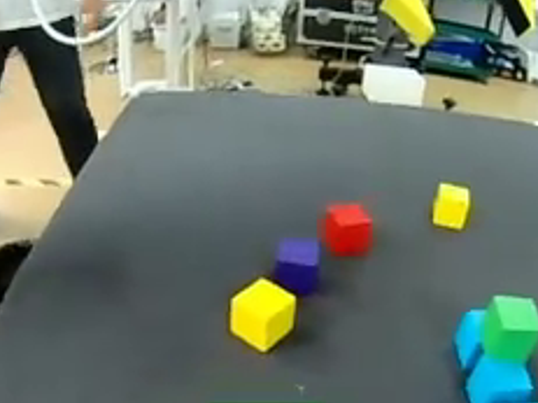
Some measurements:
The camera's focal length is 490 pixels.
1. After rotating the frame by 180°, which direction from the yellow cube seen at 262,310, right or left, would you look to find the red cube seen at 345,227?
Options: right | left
left
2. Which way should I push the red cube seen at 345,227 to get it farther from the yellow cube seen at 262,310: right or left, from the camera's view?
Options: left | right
right
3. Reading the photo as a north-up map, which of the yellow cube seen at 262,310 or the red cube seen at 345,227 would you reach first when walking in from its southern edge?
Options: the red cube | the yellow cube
the yellow cube
